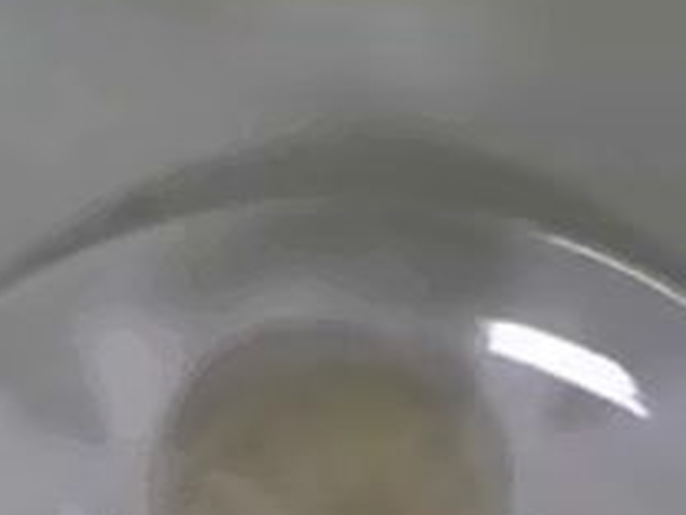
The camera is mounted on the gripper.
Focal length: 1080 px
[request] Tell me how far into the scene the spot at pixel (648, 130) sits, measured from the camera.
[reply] 30.3 centimeters
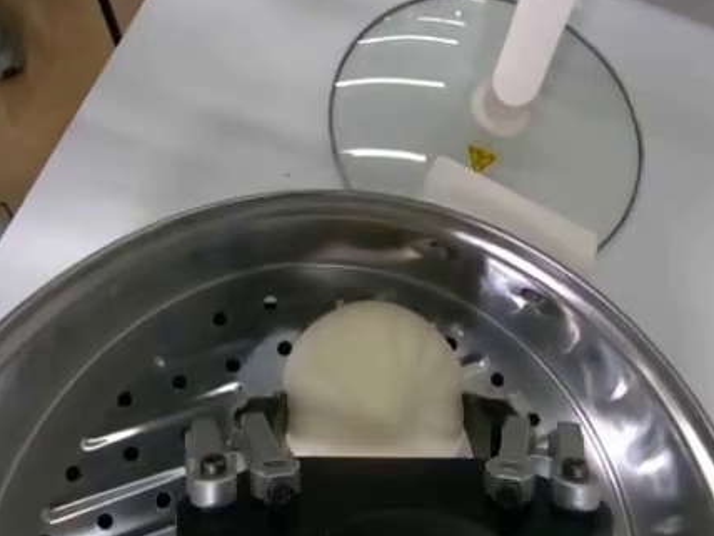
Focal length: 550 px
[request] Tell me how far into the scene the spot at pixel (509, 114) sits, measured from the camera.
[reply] 42.9 centimeters
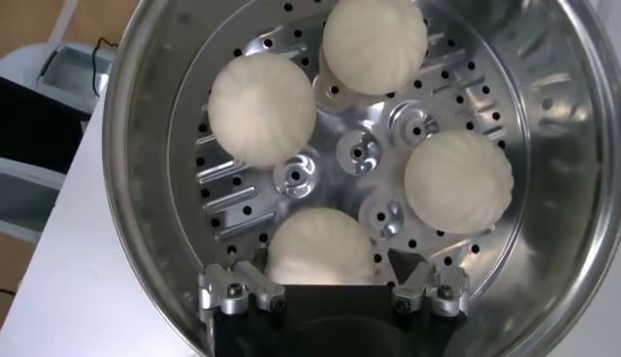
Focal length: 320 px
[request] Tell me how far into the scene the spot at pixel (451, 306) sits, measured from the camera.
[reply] 14.6 centimeters
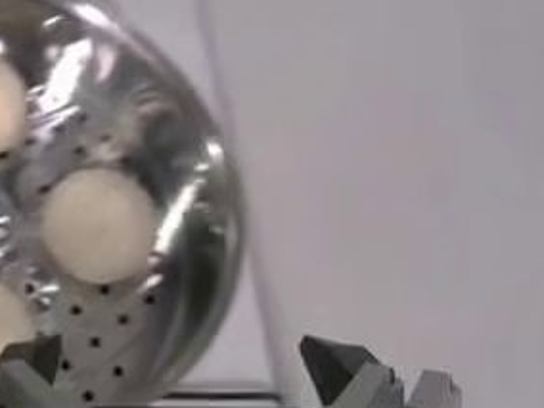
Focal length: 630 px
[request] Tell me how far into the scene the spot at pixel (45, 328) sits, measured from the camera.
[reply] 35.7 centimeters
